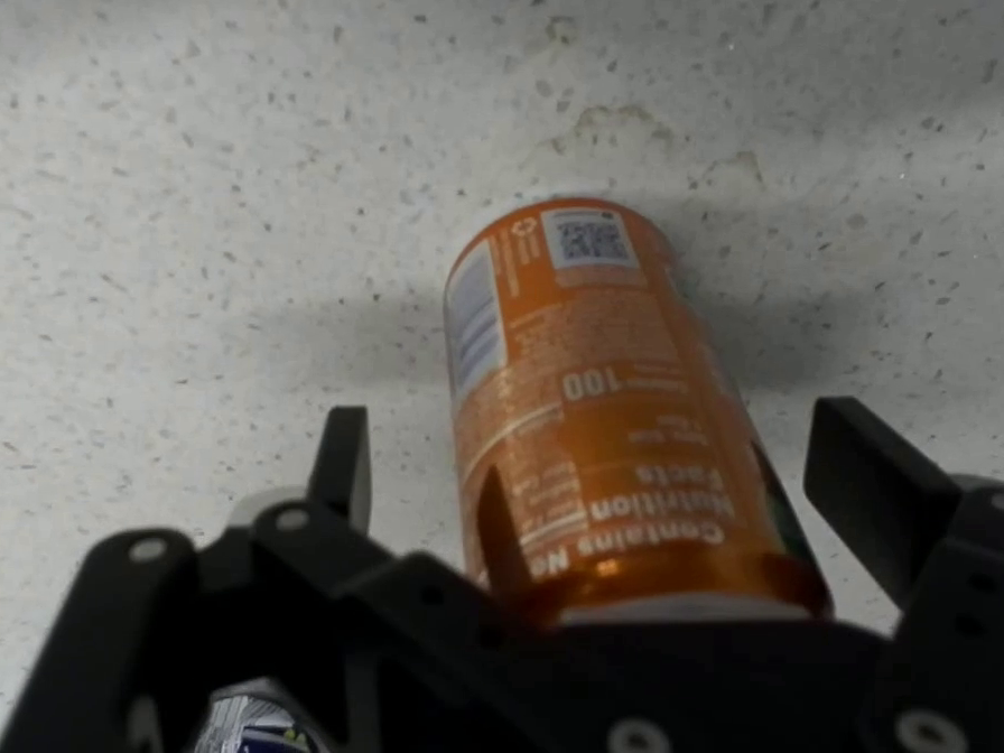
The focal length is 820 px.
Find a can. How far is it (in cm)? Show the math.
Pixel: (595, 384)
Edge pixels: (453, 429), (742, 404)
Size in the image = √((742 − 453)² + (429 − 404)²) = 290 px
Real size ≈ 5.3 cm
Depth = focal length × real size ÷ size in the image = 820 × 5.3 ÷ 290 = 15.0 cm
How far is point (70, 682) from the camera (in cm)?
8.7
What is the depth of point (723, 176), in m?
0.178
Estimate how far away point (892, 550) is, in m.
0.132
